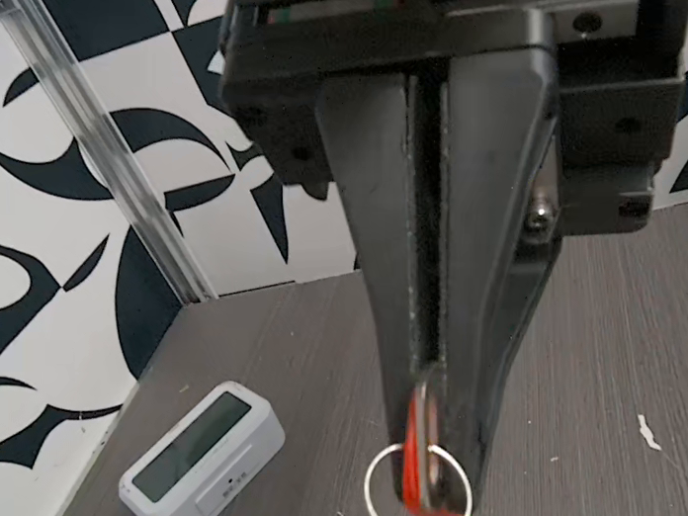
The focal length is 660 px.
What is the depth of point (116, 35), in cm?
74.2
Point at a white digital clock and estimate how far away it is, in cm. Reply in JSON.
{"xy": [179, 486], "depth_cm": 55.3}
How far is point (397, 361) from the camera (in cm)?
12.3
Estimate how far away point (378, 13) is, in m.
0.13
